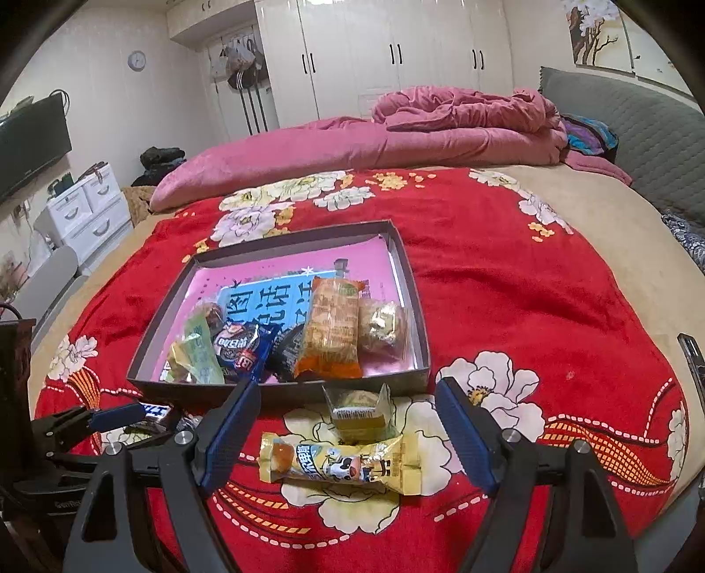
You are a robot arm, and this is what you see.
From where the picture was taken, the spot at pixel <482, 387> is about one hundred eighty-three millimetres away.
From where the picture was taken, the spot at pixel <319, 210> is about four hundred twenty-six millimetres away.
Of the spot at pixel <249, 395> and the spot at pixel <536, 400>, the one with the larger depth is the spot at pixel <536, 400>.
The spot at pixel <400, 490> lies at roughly one hundred thirty-three millimetres from the camera.
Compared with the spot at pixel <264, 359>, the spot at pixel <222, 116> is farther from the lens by two thousand two hundred ten millimetres.
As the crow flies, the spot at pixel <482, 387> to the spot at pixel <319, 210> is three hundred sixty-two millimetres.
